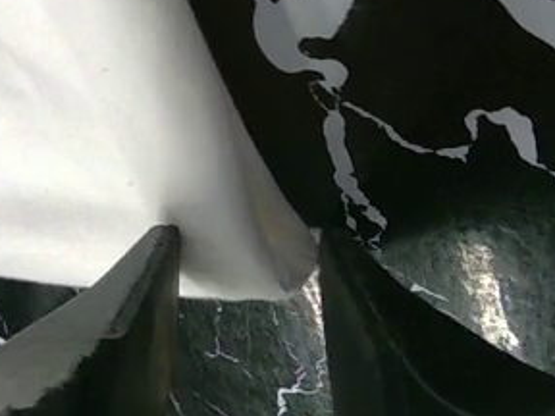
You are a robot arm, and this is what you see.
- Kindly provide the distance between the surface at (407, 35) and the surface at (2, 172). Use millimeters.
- Approx. 88 millimetres.
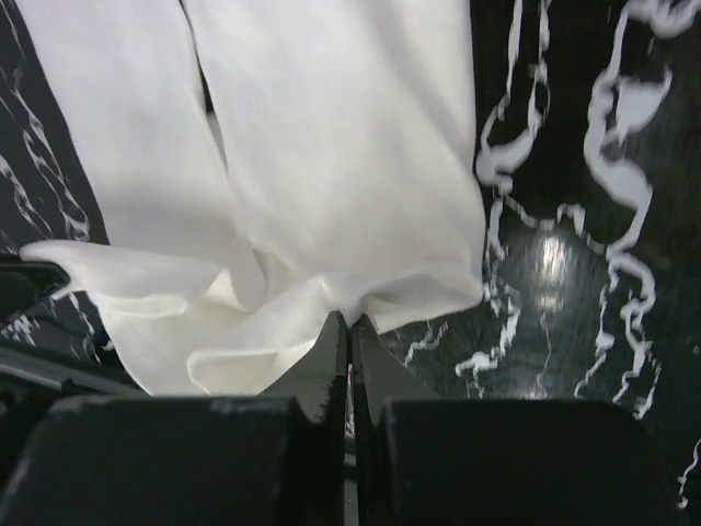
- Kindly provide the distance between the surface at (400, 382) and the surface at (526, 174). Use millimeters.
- Approx. 121 millimetres.
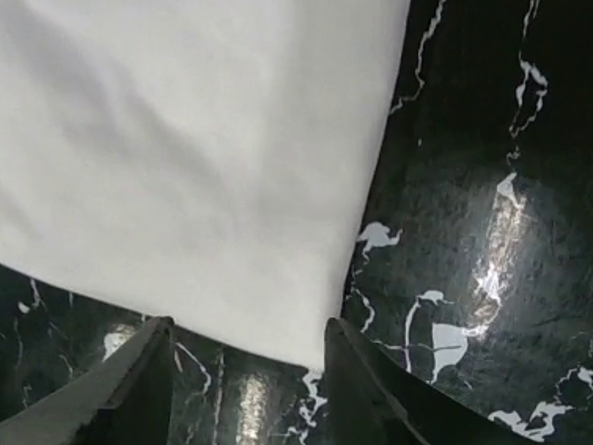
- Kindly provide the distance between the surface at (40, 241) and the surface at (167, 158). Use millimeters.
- Approx. 72 millimetres.
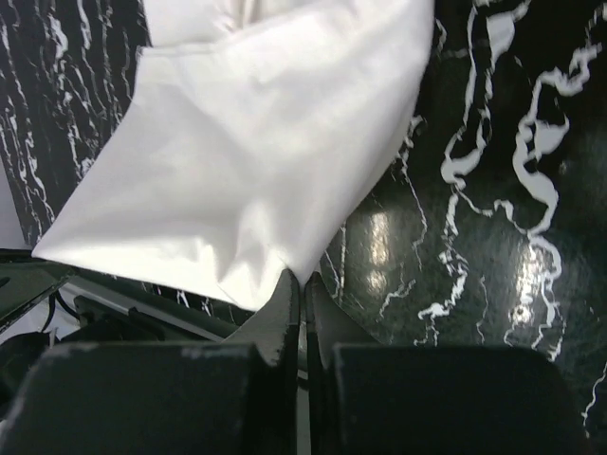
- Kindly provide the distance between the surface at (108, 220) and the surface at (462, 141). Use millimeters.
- Approx. 229 millimetres.
